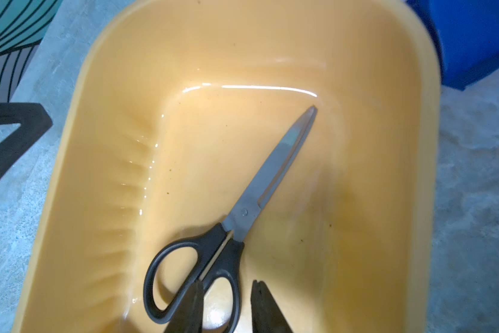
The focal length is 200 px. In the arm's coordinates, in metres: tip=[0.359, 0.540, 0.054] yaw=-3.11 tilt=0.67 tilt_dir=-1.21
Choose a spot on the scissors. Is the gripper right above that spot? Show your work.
Scissors: at (219, 246)
Spot straight below the gripper: (237, 272)
Offset right in the image ≈ -0.013 m
Offset up in the image ≈ 0.013 m
Image right, in the arm's axes = (cos(yaw), sin(yaw)) = (cos(-3.11), sin(-3.11)) = (-1.000, -0.032)
Image up, in the arm's axes = (-sin(yaw), cos(yaw)) = (0.032, -1.000)
Move = offset right · image right + offset up · image up = -0.013 · (-1.000, -0.032) + 0.013 · (0.032, -1.000) = (0.013, -0.013) m
New position = tip + move = (0.359, 0.540) + (0.013, -0.013) = (0.372, 0.527) m
Length of the move = √(0.013² + (-0.013)²) = 0.018 m
Lined up (within 0.02 m)? 0.018 < 0.02, so yes
